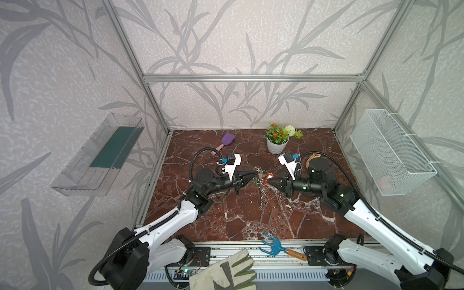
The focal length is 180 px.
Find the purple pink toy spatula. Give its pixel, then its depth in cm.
(228, 138), 117.5 cm
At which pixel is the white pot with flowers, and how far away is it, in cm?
(277, 138), 99.3 cm
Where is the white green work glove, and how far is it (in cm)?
(235, 272), 70.9 cm
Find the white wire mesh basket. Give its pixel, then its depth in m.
(402, 171), 0.617 m
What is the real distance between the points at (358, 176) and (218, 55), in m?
1.04
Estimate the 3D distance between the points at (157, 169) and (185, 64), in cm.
61.3
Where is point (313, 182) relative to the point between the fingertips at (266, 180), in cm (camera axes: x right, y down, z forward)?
13.9, -1.1, -8.9
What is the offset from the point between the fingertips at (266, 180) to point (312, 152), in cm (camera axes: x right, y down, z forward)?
15.0, -10.8, -5.3
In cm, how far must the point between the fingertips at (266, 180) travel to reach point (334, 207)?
23.9
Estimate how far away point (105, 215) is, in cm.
73.2
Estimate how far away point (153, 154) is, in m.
1.11
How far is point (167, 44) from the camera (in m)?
0.85
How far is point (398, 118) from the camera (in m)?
0.76
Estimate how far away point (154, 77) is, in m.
0.94
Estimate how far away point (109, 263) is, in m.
0.41
